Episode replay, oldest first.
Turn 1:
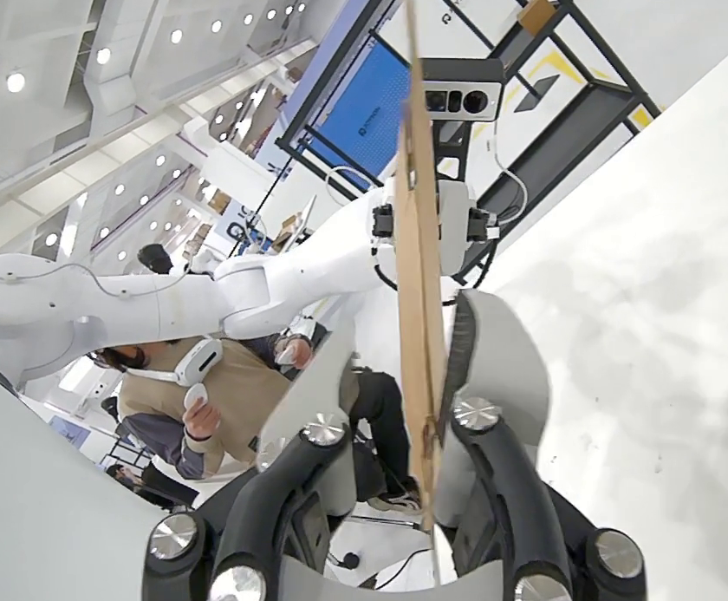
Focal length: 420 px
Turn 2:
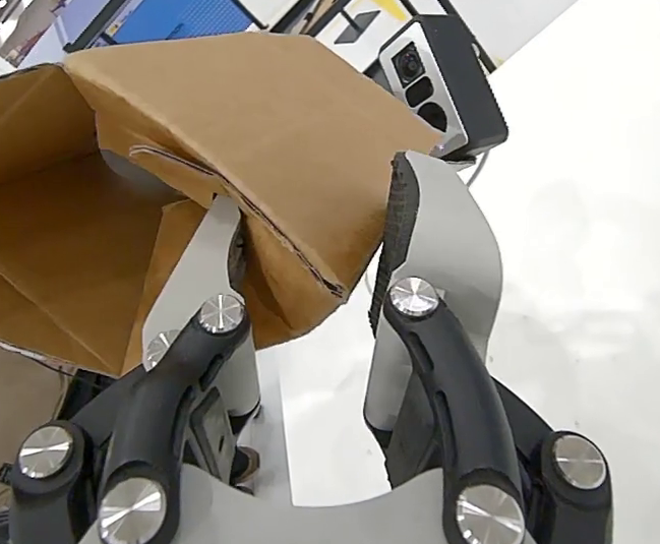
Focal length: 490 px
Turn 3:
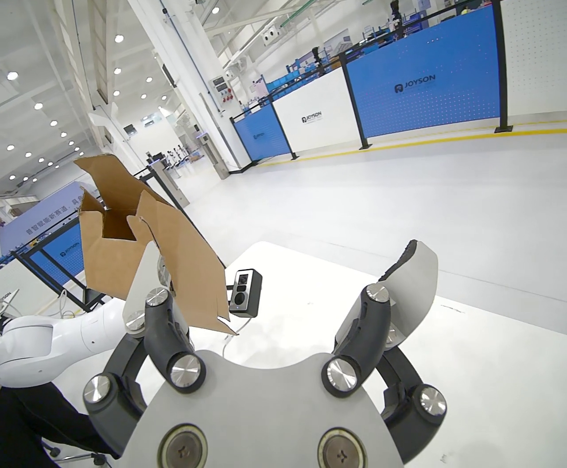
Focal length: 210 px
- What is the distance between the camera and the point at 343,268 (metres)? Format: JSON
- {"answer_m": 0.54}
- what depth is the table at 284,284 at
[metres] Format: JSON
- {"answer_m": 0.60}
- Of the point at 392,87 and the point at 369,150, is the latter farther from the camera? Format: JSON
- {"answer": true}
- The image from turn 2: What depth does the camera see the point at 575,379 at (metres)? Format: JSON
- {"answer_m": 0.34}
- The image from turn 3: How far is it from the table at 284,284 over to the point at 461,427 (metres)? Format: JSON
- {"answer_m": 0.43}
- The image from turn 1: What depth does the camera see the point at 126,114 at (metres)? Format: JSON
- {"answer_m": 5.45}
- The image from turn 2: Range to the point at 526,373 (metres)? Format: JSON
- {"answer_m": 0.37}
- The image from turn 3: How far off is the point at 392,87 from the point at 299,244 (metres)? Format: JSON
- {"answer_m": 2.01}
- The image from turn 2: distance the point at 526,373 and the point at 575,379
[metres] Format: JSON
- {"answer_m": 0.04}
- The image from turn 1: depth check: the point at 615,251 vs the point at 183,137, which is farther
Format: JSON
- {"answer": "point at 183,137"}
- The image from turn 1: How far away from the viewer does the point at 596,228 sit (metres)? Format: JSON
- {"answer_m": 0.47}
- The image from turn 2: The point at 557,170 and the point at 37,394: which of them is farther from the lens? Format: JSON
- {"answer": "point at 37,394"}
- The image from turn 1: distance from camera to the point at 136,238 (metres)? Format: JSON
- {"answer_m": 5.35}
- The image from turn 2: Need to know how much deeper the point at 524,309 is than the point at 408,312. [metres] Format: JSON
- {"answer_m": 0.30}
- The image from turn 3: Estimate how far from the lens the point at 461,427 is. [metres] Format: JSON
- {"answer_m": 0.24}
